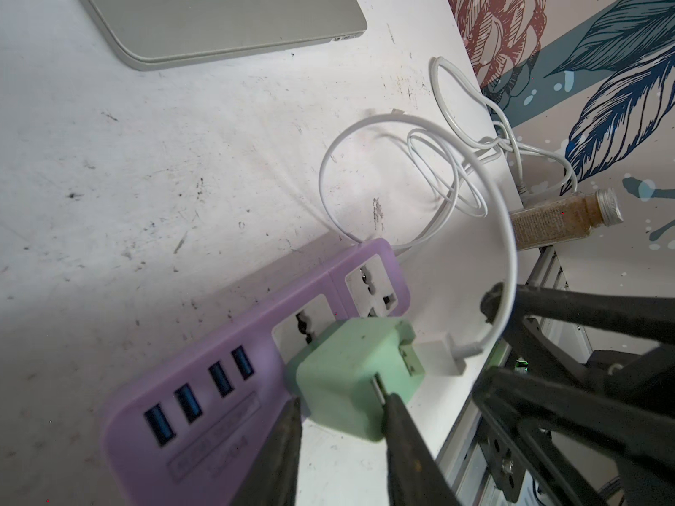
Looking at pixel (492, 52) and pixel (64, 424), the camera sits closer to pixel (64, 424).
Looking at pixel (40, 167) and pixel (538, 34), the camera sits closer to pixel (40, 167).
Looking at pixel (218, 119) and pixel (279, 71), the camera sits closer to pixel (218, 119).
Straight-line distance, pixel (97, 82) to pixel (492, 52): fifty-eight centimetres.
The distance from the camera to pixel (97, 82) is thirteen centimetres.
